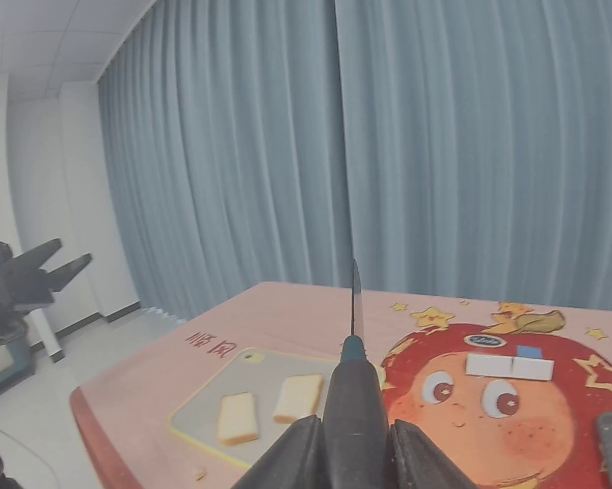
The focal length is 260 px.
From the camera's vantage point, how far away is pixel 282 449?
0.064 meters

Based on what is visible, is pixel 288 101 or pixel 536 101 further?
pixel 288 101

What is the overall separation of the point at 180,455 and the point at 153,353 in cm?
29.9

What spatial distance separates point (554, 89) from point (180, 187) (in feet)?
6.992

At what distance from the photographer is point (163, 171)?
1.992 m

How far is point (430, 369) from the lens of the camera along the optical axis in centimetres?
31.3

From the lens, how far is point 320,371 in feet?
1.171

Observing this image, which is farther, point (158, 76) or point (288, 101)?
point (158, 76)

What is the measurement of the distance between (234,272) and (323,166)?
97.1cm

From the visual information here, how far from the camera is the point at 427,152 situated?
36.99 inches

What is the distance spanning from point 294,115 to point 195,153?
84.0cm

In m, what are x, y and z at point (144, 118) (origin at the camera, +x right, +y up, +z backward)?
(-1.360, 1.068, -2.031)

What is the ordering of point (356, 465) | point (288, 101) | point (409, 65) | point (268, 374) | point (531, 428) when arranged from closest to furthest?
point (356, 465)
point (531, 428)
point (268, 374)
point (409, 65)
point (288, 101)

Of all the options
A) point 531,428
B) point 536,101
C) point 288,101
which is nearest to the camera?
point 531,428

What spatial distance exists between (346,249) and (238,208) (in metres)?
0.750

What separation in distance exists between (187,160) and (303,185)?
100.0 cm

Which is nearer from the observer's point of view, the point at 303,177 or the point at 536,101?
the point at 536,101

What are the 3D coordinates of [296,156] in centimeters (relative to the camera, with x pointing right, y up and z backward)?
(-4.9, 40.7, -123.4)

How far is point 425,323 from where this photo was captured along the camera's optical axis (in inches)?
17.00

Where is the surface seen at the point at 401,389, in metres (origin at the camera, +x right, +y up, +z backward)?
(0.117, -0.183, -0.289)

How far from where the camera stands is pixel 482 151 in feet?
2.602

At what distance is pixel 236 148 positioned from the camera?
4.836 ft

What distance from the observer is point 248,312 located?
24.22 inches
